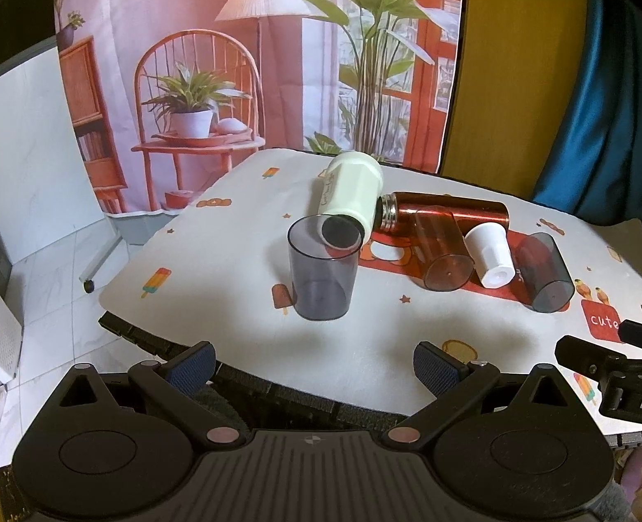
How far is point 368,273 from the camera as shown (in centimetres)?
37.6

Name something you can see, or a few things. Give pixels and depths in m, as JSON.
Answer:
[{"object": "small white cup", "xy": [489, 255], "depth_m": 0.341}, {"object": "amber cup", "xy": [444, 250], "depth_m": 0.328}, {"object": "cream bottle", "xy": [352, 199], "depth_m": 0.371}, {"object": "red metal flask", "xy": [447, 208], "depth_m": 0.401}, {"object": "smoky grey cup", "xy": [322, 268], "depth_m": 0.265}]

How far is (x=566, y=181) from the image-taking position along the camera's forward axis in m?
0.501

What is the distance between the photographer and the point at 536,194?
0.566m

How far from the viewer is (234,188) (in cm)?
53.2

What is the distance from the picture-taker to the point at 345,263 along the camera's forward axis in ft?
0.880

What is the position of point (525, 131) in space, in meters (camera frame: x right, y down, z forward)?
(0.464, -0.298, 0.541)

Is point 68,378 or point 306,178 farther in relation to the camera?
point 306,178

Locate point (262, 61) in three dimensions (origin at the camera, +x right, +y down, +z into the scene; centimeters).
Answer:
(-14.6, -51.2, 66.0)

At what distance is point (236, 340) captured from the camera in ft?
0.976

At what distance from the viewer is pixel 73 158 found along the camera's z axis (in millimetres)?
1046

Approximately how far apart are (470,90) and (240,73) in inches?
23.10

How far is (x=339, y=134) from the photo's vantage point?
78.5 cm

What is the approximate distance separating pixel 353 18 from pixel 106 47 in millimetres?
720

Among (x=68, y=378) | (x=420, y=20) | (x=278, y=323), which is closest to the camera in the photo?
(x=68, y=378)

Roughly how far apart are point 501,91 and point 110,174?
4.016 feet

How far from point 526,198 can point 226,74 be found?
2.680ft

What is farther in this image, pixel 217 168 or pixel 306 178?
pixel 217 168
